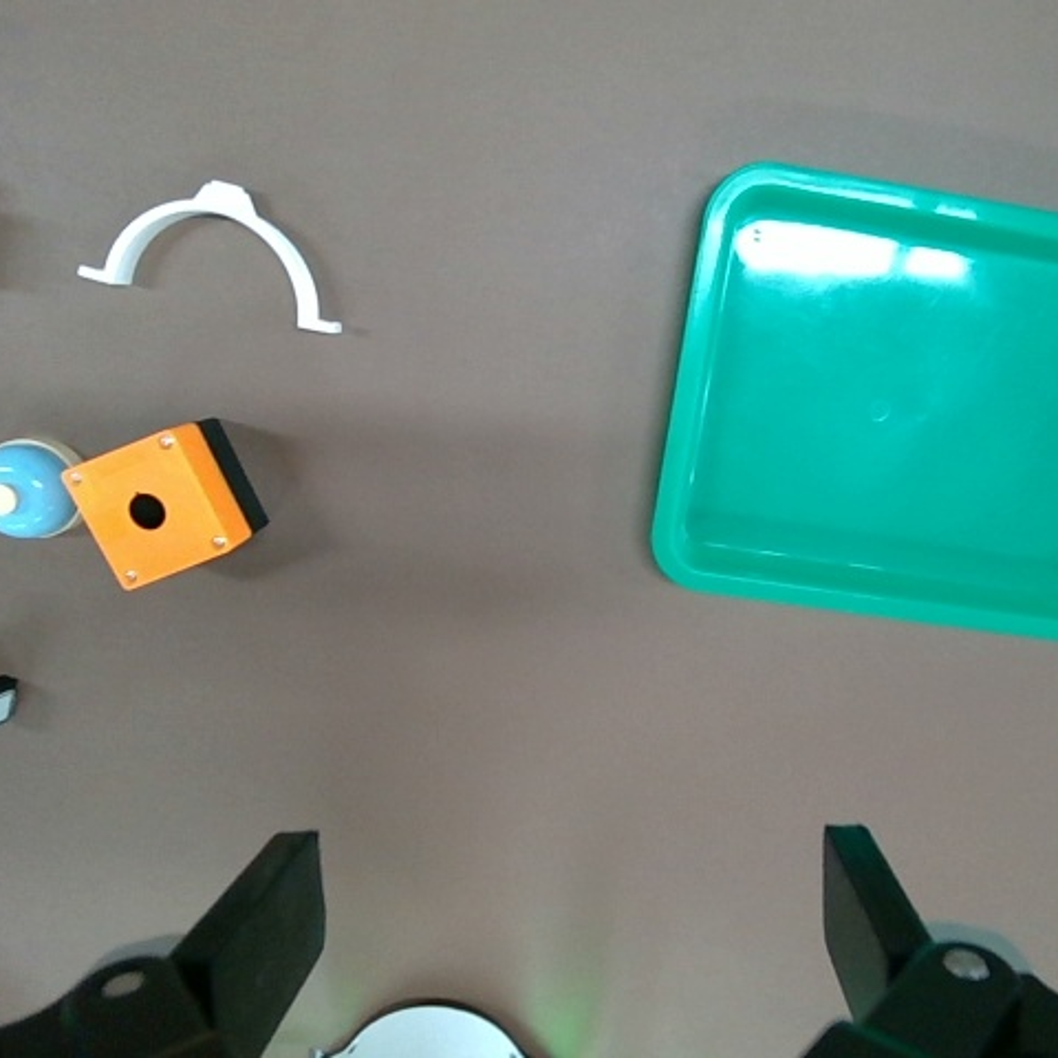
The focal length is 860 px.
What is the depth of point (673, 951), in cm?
65.7
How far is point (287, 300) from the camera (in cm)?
52.5
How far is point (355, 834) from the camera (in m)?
0.622
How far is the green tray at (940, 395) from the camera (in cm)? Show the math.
Actual size ≈ 26.2 cm
Edge pixels: (906, 618), (978, 199)
Size in the image = √((978 - 906)² + (618 - 199)²) = 425 px
Depth = focal length · actual size / size in the image = 860 · 26.2 / 425 = 53.0 cm
